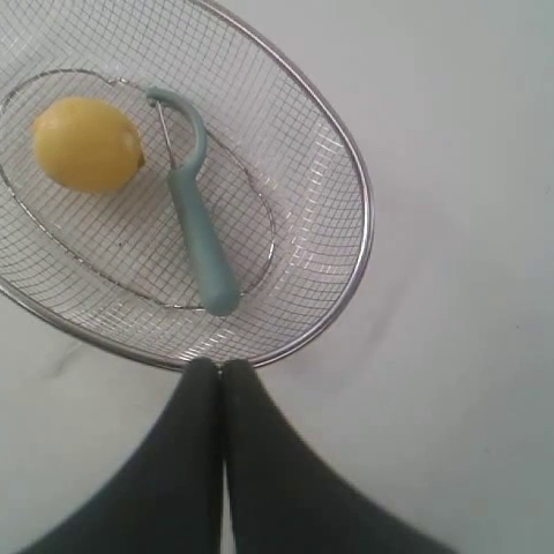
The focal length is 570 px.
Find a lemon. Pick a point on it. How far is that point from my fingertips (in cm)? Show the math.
Where the fingertips would meet: at (217, 412), depth: about 12.0 cm
Lemon: at (87, 141), depth: about 32.7 cm
Forward = object depth - fingertip depth = 32.7 - 12.0 = 20.7 cm
Right of the fingertips: about -7.2 cm
Down from the fingertips: about -9.8 cm
Total distance = sqrt(forward^2 + right^2 + down^2) = sqrt(20.7^2 + (-7.2)^2 + (-9.8)^2) = 24.0 cm
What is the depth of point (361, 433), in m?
0.35
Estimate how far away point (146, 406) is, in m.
0.35
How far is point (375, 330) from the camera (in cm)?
37.3
